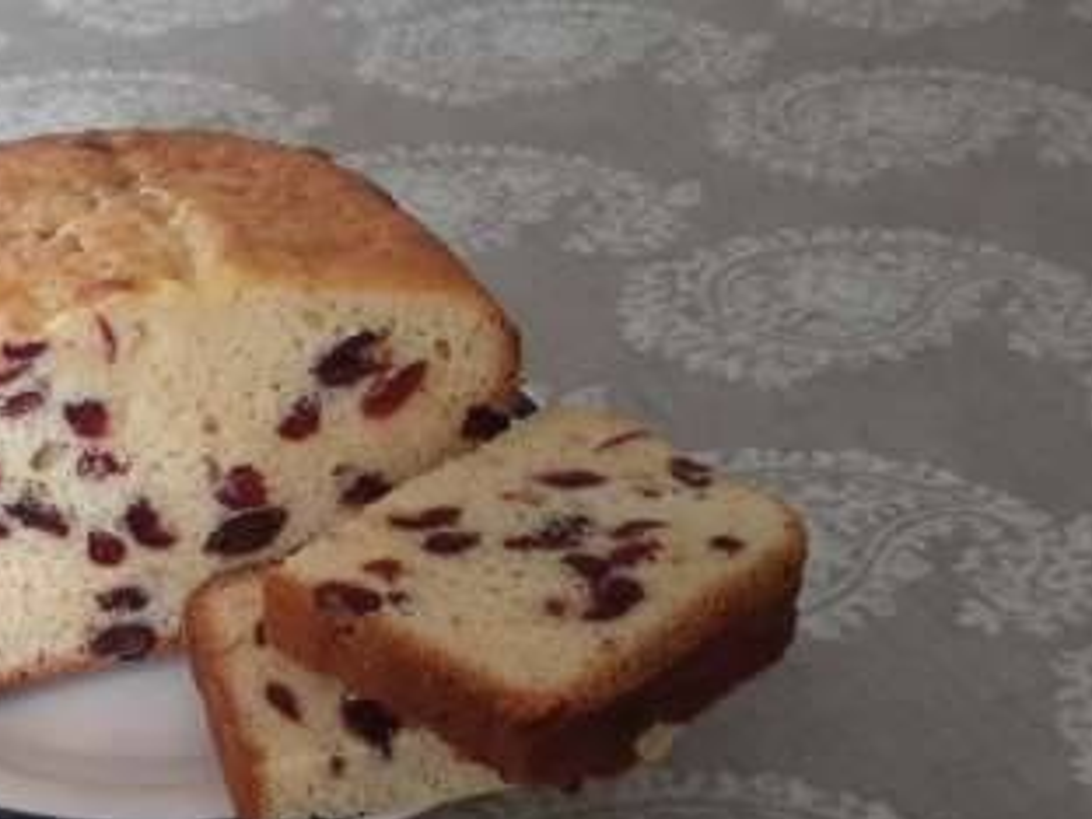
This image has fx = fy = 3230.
How far does the camera sit from the sliced cake slice @ (551, 593)? Round it.
The camera is 61 centimeters from the sliced cake slice @ (551, 593).
